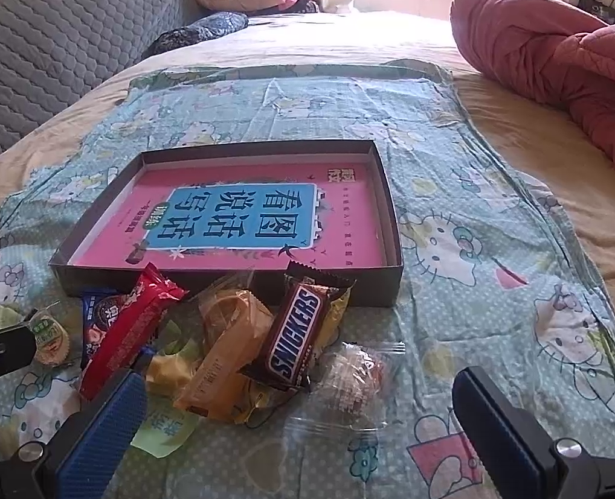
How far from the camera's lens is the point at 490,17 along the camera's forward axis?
62.6 cm

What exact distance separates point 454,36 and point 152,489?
1.005m

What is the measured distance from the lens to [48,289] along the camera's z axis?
292mm

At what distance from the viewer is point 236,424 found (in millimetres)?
204

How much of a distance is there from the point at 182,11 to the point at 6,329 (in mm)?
1797

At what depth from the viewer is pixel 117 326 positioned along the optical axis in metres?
0.214

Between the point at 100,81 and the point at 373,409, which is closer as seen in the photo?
the point at 373,409

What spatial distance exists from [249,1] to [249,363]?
195.9 cm

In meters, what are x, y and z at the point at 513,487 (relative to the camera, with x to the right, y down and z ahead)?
(0.051, 0.057, 0.066)

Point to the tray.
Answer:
(385, 228)

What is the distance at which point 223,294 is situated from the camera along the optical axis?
24.3 centimetres

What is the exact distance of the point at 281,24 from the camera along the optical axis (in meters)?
1.370

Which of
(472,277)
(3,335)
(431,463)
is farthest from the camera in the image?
(472,277)

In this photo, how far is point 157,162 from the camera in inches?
17.83

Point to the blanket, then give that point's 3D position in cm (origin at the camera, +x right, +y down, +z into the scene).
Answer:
(457, 265), at (13.2, 1.3, 30.9)

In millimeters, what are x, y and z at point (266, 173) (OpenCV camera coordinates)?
(-49, -90, 433)

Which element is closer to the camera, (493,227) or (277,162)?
(493,227)

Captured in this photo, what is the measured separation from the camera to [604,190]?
414mm

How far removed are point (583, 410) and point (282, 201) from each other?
336 mm
